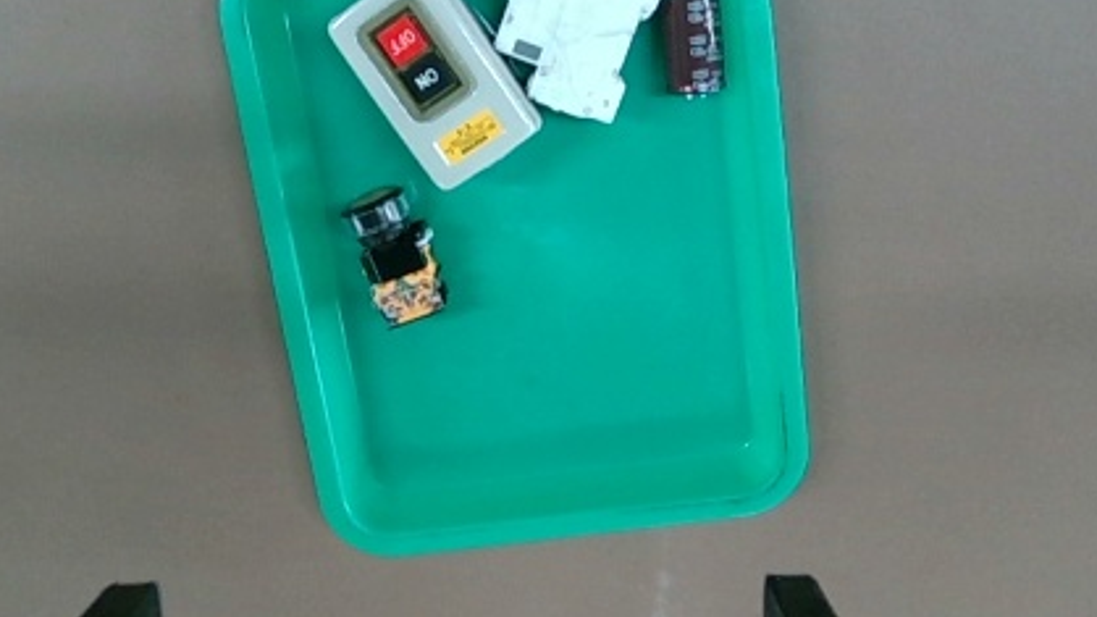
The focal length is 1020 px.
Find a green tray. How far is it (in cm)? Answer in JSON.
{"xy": [604, 379], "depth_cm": 55.6}
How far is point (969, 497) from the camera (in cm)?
56.8
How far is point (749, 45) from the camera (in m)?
0.49
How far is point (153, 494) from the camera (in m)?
0.58
